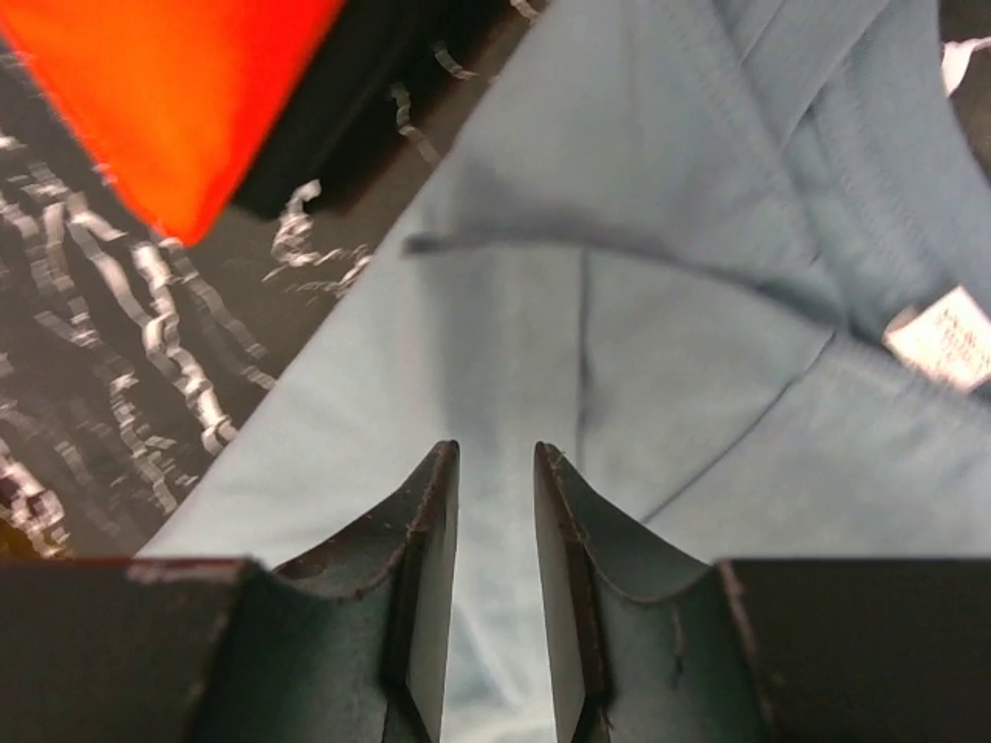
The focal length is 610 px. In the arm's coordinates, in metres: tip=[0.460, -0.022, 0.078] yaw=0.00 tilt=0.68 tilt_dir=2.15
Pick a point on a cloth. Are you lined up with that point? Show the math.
Cloth: at (652, 270)
Spot straight below the gripper: (572, 380)
Error right in the picture ≈ 0.025 m
Error up in the picture ≈ 0.039 m
Picture right, in the arm's axes = (cos(yaw), sin(yaw)) = (cos(0.00), sin(0.00)) = (1.000, 0.000)
Picture up, in the arm's axes = (-sin(yaw), cos(yaw)) = (0.000, 1.000)
Move = error right * picture right + error up * picture up = 0.025 * (1.000, 0.000) + 0.039 * (0.000, 1.000) = (0.025, 0.039) m
Goal = tip + move = (0.460, -0.022) + (0.025, 0.039) = (0.485, 0.017) m
Distance to move = sqrt(0.025^2 + 0.039^2) = 0.046 m
Lined up (within 0.02 m)? 0.046 >= 0.02, so no
